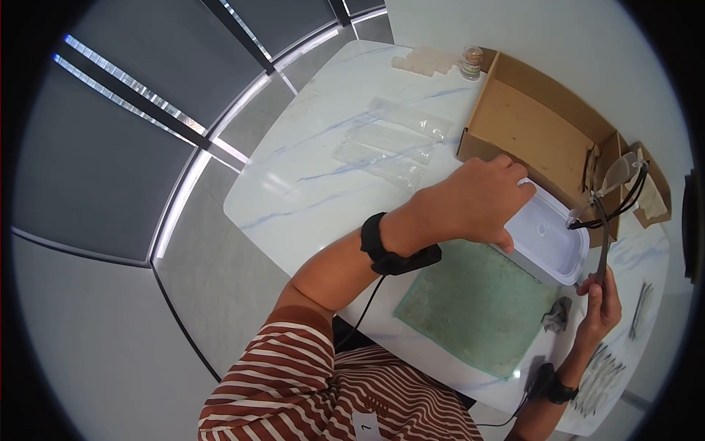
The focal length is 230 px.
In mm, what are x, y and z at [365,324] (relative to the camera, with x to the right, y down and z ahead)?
(14, 159, 340)

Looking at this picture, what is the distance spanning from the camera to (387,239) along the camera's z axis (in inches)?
8.70

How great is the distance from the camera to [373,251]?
0.761 ft

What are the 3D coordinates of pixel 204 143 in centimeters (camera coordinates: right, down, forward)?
(-145.2, -78.8, 167.6)

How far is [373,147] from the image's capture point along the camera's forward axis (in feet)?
1.30

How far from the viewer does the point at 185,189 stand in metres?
1.79

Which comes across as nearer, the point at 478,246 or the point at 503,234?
the point at 503,234

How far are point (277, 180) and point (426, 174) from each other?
29.3 cm

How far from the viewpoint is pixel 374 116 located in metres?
0.41

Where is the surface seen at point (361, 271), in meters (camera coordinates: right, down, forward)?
(0.005, 0.057, 0.281)

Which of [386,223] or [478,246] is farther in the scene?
[478,246]

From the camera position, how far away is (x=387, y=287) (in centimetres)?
34.2

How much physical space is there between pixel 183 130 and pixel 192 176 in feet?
1.73

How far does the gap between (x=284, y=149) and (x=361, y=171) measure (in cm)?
19.3

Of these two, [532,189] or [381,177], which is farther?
[381,177]

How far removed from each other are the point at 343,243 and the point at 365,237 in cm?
6.0

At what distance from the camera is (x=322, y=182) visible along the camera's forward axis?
0.41 m

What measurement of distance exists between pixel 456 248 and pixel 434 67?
392mm

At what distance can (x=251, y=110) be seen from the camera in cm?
160.9

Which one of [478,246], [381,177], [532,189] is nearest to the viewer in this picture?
[532,189]

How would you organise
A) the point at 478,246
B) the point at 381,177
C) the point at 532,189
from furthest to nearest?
the point at 381,177
the point at 478,246
the point at 532,189

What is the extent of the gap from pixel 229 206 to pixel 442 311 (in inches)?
19.46

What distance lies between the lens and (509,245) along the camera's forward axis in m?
0.23
